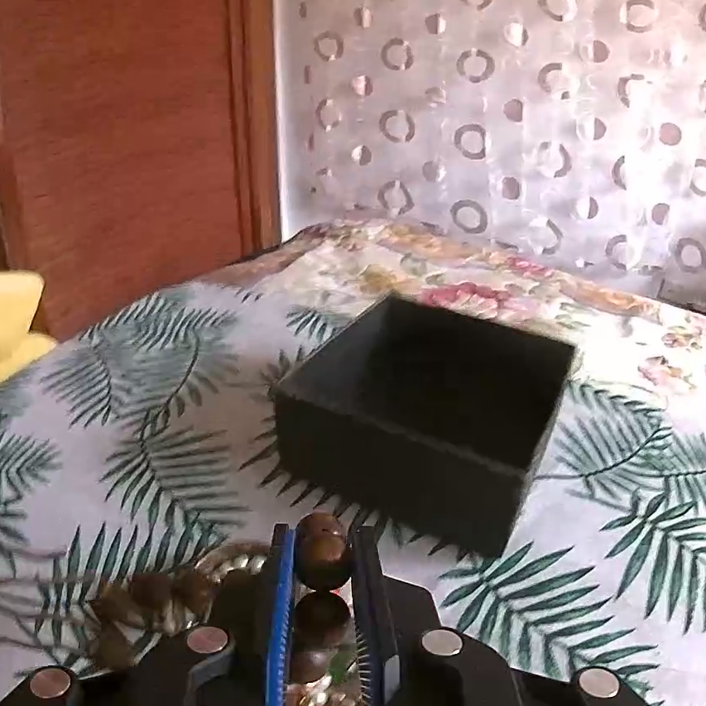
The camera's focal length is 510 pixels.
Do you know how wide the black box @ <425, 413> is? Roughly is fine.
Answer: ~14 centimetres
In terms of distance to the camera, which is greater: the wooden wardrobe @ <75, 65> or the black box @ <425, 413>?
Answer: The wooden wardrobe
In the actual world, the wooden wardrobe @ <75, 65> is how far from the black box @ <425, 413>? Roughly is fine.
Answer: ~95 centimetres
